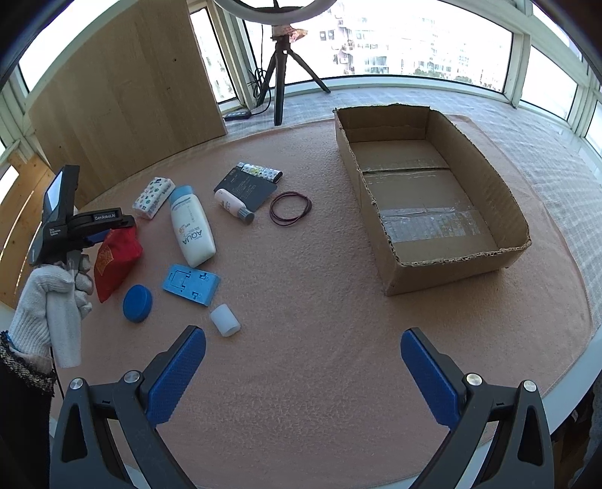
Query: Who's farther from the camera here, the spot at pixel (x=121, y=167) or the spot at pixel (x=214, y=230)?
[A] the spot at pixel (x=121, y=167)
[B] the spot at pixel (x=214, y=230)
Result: A
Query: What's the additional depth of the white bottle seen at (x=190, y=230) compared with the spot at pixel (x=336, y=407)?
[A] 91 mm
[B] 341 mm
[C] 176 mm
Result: A
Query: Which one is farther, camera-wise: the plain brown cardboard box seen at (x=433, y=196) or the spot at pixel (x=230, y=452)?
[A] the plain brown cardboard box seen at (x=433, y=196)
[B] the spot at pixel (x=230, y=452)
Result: A
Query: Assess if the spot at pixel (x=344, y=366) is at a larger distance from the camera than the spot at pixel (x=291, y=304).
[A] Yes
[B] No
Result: B
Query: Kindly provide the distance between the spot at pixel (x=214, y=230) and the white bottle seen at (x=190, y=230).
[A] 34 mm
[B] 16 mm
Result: A
